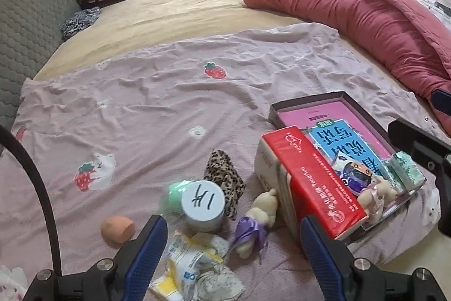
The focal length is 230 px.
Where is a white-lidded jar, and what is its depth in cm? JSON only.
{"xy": [203, 200], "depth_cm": 25.1}
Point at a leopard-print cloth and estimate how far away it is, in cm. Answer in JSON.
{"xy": [220, 172], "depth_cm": 29.7}
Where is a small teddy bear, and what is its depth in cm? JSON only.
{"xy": [251, 233], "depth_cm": 26.3}
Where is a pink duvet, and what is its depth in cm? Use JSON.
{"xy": [372, 12], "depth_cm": 67.4}
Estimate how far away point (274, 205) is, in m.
0.30
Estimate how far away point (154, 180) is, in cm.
36.6
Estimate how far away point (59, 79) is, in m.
0.56
